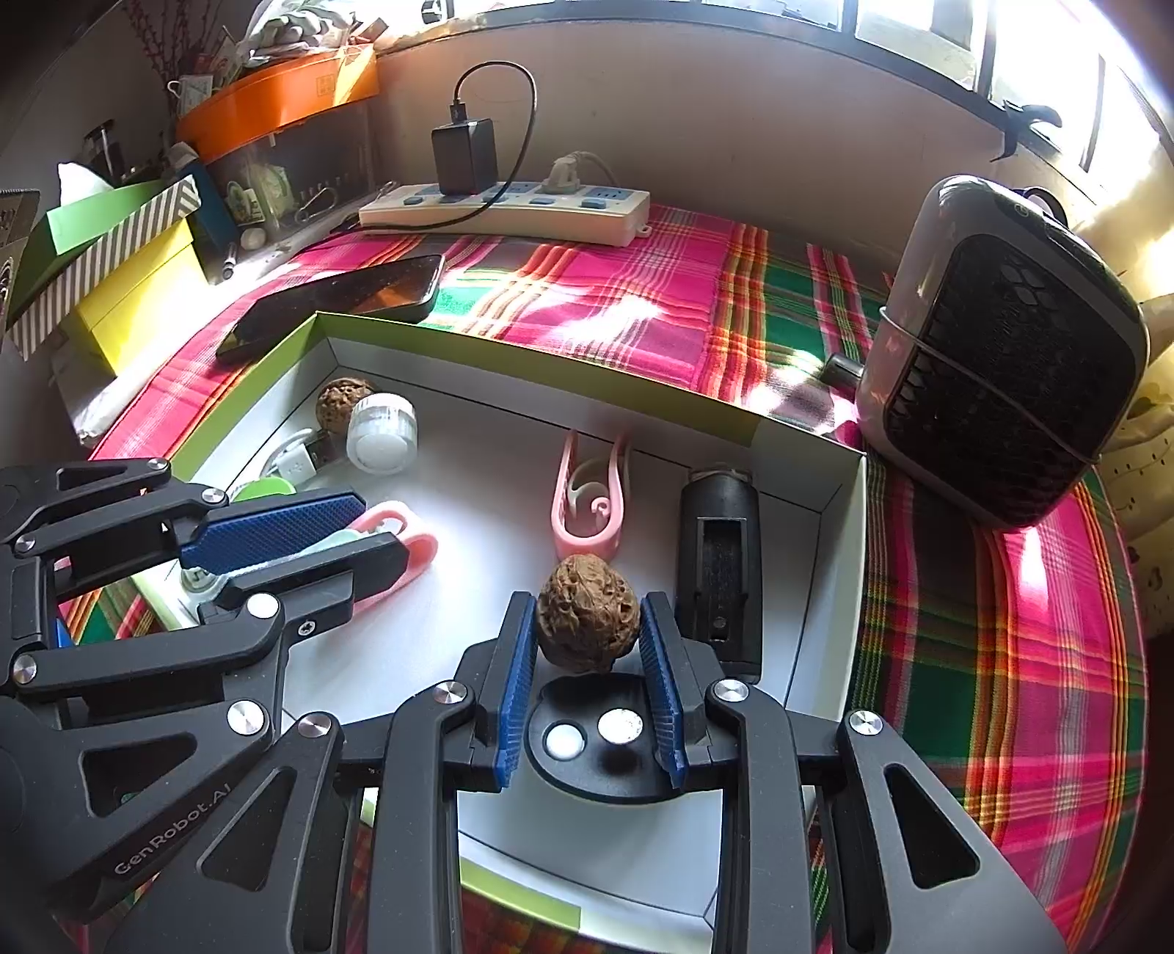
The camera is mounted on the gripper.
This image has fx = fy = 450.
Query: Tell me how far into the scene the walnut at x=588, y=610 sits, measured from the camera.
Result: 10.2 cm
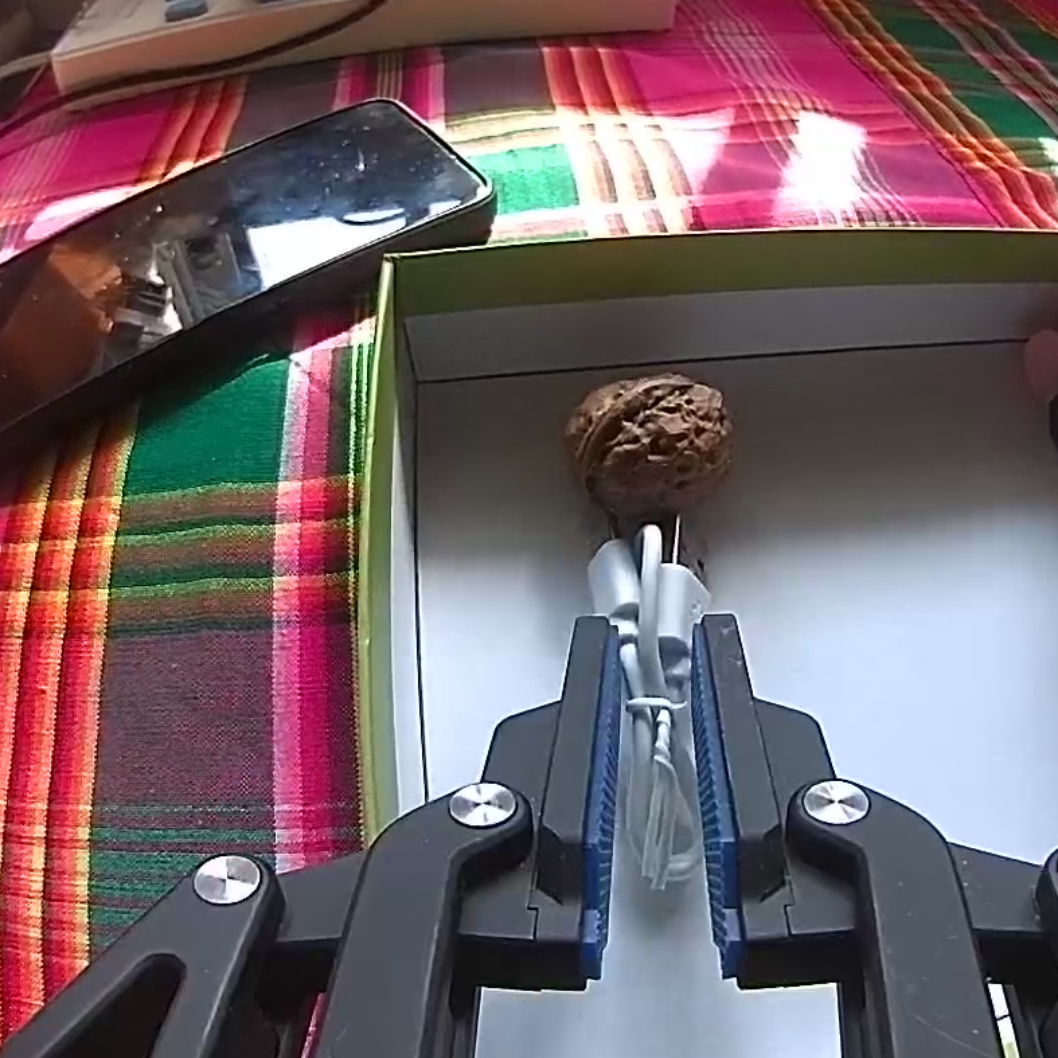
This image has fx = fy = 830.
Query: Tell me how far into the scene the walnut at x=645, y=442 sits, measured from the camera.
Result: 13.7 cm
